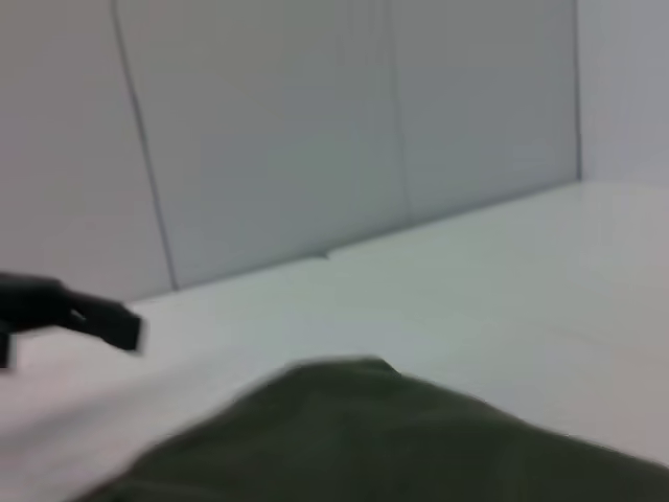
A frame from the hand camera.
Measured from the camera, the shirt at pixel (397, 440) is 41.5 centimeters away.
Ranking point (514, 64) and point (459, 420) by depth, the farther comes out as point (514, 64).
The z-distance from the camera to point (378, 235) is 96.8 centimeters.
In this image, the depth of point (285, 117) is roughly 85.3 centimeters.
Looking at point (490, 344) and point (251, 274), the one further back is point (251, 274).
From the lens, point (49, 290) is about 48.2 centimeters away.
